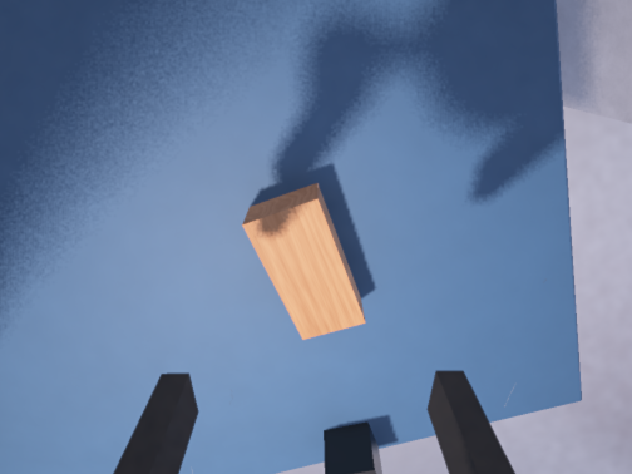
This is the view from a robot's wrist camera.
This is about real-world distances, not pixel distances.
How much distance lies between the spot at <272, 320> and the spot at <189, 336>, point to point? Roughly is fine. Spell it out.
Sixty-four millimetres
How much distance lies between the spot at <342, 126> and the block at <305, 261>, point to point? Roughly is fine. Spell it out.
Seventy-four millimetres
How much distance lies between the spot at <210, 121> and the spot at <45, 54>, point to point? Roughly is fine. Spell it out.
Seventy-eight millimetres
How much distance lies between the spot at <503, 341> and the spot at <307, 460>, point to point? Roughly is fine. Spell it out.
Two hundred twenty millimetres
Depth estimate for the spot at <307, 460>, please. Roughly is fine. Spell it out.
Three hundred thirty-one millimetres
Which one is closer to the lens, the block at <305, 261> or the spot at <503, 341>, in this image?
The block at <305, 261>
